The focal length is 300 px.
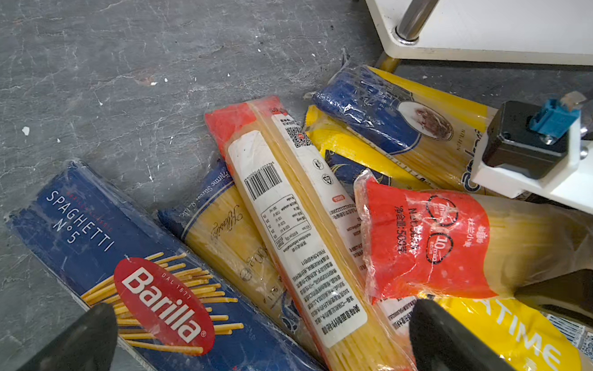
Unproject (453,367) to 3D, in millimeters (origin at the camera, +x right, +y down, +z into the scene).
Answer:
(38, 42, 85)

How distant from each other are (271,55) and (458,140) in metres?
0.230

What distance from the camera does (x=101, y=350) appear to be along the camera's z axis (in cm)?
8.8

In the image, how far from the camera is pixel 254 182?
0.248 m

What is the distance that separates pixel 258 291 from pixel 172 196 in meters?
0.116

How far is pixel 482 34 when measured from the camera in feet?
1.198

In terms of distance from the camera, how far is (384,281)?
0.702 ft

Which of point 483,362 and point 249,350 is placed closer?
point 483,362

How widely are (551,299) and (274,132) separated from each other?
21.8 centimetres

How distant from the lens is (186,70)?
13.22 inches

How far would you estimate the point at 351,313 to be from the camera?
7.98 inches

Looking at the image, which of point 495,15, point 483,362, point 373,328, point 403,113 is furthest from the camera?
point 495,15

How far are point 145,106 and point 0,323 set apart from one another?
207 mm

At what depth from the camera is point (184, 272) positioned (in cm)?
21.7

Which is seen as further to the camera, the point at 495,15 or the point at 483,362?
the point at 495,15

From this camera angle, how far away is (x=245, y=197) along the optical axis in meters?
0.249

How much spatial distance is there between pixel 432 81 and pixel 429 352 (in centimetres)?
38.8

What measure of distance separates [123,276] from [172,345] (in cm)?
5.5

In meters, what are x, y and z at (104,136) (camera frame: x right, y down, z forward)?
(-0.195, -0.046, 0.283)

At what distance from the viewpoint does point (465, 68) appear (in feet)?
1.433

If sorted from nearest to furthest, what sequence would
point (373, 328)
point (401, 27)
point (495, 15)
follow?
point (373, 328), point (401, 27), point (495, 15)

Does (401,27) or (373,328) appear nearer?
(373,328)

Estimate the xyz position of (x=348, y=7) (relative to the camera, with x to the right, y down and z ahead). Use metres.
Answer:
(0.077, -0.253, 0.445)
